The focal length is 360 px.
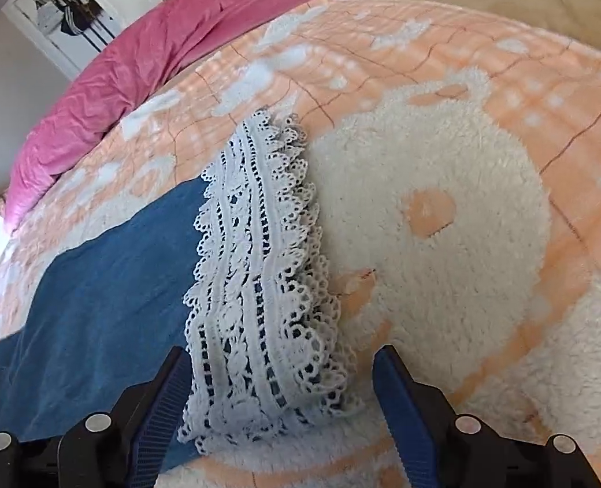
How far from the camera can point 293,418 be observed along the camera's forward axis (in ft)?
0.37

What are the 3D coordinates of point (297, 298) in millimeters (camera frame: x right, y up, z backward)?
(-1, -19, -125)

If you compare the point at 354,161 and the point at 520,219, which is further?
the point at 354,161

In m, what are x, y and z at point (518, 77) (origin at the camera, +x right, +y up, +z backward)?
(0.132, 0.102, -0.168)

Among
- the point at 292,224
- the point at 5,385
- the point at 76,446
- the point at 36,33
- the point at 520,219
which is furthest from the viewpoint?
the point at 36,33

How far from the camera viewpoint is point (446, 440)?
0.07m

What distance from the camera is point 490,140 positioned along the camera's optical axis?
14.9 cm

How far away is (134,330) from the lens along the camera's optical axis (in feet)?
0.63

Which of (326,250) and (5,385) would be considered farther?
(5,385)

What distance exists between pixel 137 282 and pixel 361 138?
0.551 ft

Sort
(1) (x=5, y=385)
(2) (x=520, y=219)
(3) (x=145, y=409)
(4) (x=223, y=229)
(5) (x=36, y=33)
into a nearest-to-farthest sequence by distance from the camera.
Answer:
(3) (x=145, y=409), (2) (x=520, y=219), (4) (x=223, y=229), (1) (x=5, y=385), (5) (x=36, y=33)

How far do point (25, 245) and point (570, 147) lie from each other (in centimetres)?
87.0

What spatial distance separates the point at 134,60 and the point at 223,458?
0.93m

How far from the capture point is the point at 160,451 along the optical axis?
0.08 metres

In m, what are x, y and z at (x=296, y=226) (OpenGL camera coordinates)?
(-0.002, 0.008, -0.154)

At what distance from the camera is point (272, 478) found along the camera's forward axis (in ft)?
0.37

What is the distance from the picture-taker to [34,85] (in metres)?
2.27

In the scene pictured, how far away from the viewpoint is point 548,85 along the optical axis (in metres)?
0.15

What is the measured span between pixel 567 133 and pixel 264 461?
19.4 centimetres

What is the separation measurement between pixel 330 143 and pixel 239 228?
0.09 metres

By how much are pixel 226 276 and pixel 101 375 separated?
114 mm

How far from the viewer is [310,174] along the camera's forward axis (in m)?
0.20

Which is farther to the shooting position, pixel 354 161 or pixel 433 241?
pixel 354 161
